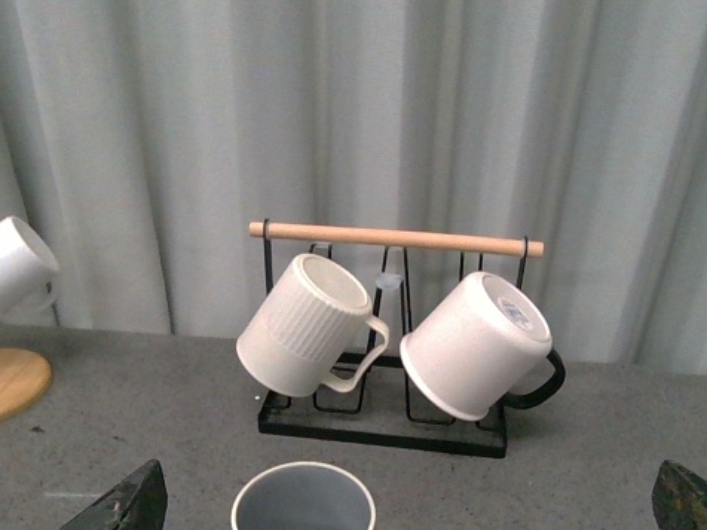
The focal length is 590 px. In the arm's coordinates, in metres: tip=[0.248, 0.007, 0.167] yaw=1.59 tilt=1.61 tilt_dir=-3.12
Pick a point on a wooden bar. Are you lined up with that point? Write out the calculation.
Wooden bar: at (305, 232)
Spot straight below the gripper: below the picture
Gap right in the picture ≈ -0.050 m
Gap up in the picture ≈ 0.418 m
Picture right, in the arm's axes = (cos(yaw), sin(yaw)) = (cos(1.59), sin(1.59)) = (-0.019, 1.000)
Picture up, in the arm's axes = (-sin(yaw), cos(yaw)) = (-1.000, -0.019)
Move = gap right · picture right + gap up · picture up = -0.050 · (-0.019, 1.000) + 0.418 · (-1.000, -0.019) = (-0.417, -0.058) m
New position = tip + move = (0.248, 0.007) + (-0.417, -0.058) = (-0.169, -0.051) m
Length of the move = √((-0.417)² + (-0.058)²) = 0.421 m
Lined up (within 0.02 m)? 0.421 ≥ 0.02, so no
